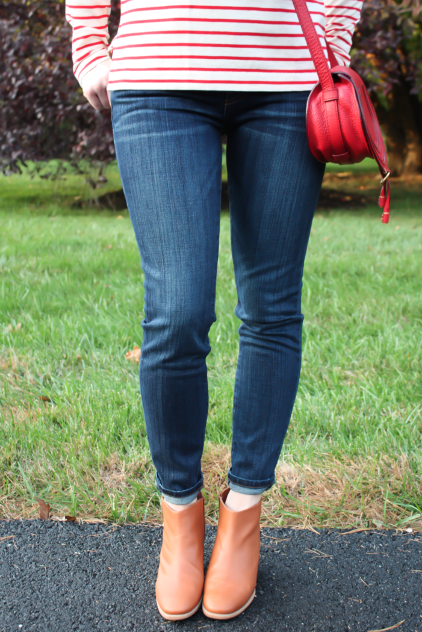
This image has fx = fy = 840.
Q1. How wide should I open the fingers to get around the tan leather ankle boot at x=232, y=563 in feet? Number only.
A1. 0.3

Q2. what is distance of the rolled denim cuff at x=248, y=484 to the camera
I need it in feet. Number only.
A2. 5.0

